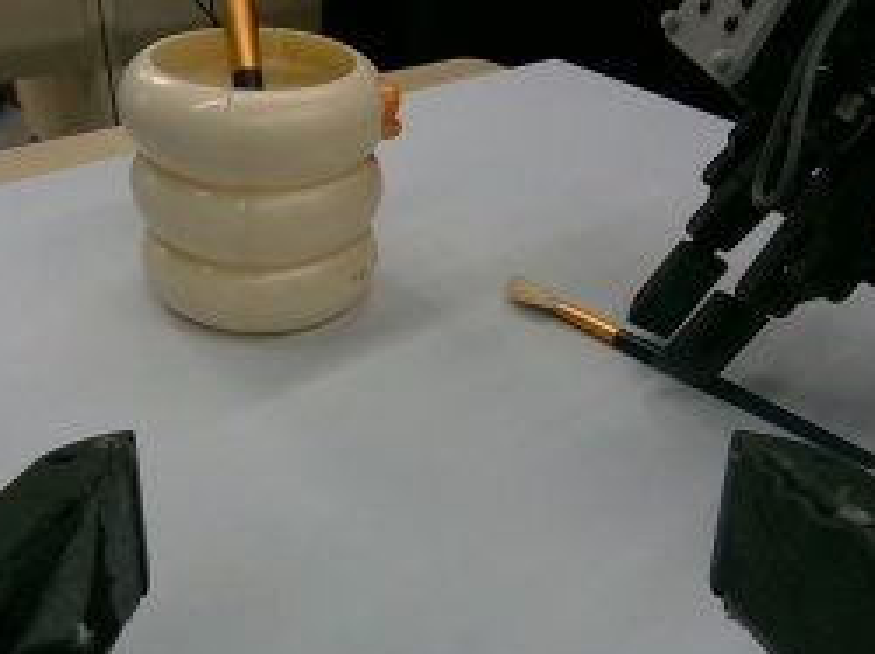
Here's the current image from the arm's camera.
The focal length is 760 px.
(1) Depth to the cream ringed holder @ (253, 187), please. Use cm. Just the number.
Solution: 27.4
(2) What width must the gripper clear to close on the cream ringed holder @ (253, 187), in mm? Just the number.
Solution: 97
